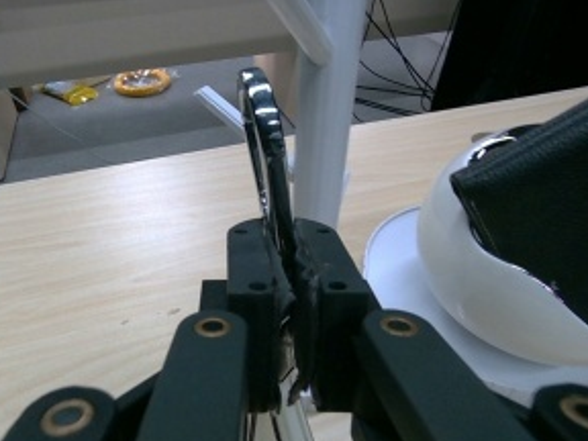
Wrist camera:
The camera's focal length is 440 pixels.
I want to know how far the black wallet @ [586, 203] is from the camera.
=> ~21.2 cm
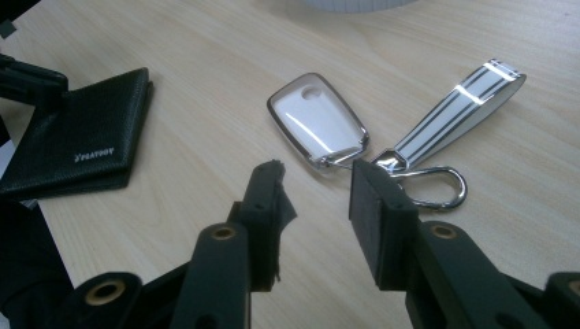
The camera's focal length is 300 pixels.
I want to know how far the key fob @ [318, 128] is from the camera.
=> ~16.9 cm
